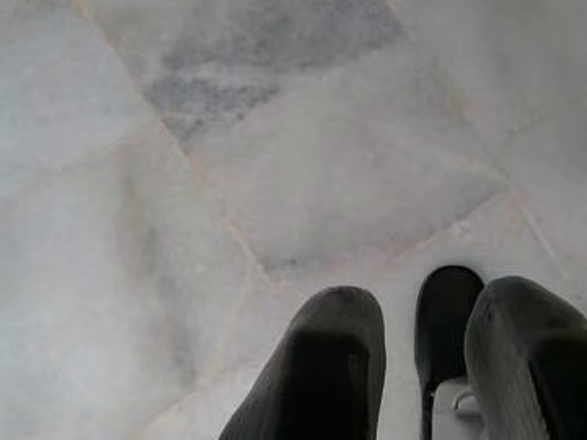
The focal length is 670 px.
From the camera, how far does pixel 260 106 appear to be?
2.255 feet

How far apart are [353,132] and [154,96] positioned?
21.2 cm

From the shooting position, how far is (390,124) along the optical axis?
657 millimetres

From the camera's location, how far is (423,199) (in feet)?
2.112

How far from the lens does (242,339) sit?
0.676 meters

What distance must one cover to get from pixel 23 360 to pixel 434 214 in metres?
0.460

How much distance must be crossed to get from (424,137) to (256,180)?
175 mm

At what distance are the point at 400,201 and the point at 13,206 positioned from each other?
1.348ft

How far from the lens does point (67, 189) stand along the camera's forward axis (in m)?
0.728

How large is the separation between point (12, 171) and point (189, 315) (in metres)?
0.247

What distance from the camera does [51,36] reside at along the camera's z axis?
2.433 feet

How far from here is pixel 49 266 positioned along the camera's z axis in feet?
2.388

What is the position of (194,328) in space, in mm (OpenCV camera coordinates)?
(-99, 112, 688)

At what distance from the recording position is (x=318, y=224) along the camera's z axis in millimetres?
665

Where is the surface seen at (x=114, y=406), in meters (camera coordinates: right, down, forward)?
(-0.185, 0.196, 0.702)

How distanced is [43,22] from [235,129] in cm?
24.1

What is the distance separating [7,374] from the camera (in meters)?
0.731

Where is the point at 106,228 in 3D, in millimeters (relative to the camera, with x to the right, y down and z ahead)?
(-192, 11, 716)
